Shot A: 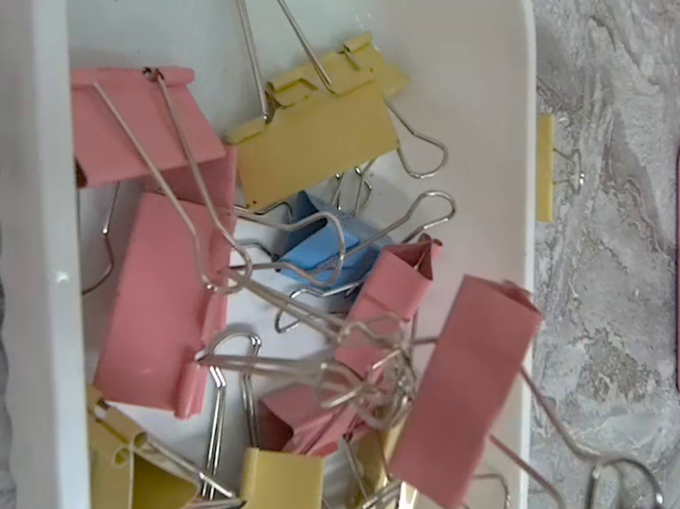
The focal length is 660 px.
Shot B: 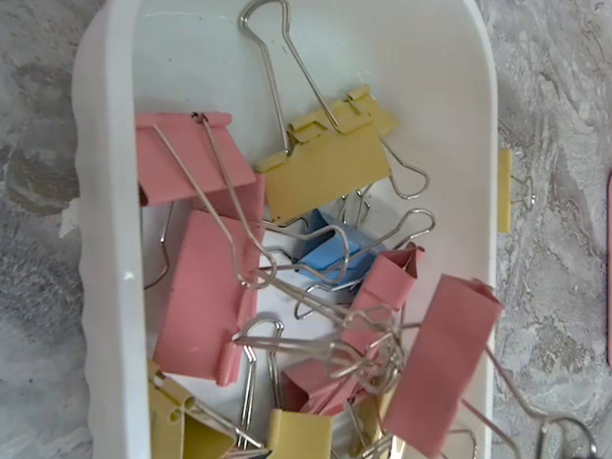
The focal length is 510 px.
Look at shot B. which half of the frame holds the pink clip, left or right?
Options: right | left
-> right
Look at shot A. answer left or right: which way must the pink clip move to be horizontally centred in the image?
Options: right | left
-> left
